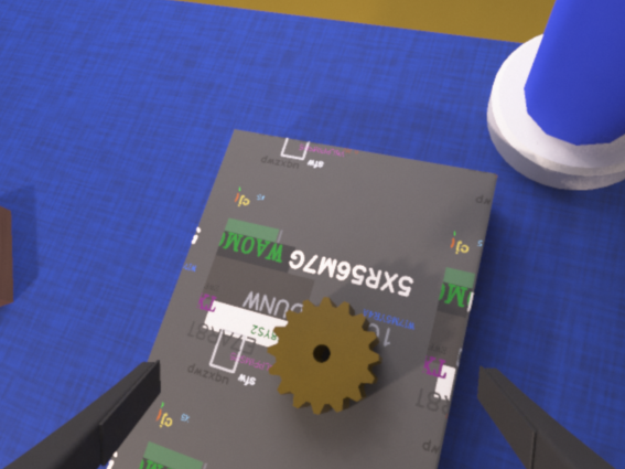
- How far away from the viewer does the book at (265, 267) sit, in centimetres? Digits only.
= 22.6
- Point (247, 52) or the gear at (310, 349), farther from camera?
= point (247, 52)
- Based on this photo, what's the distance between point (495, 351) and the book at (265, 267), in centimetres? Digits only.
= 12.1
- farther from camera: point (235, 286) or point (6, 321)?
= point (6, 321)
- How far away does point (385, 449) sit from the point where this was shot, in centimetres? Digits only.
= 18.8
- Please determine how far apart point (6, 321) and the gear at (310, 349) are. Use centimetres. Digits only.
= 21.2
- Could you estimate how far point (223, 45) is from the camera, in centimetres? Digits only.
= 32.0
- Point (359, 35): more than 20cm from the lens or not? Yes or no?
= yes
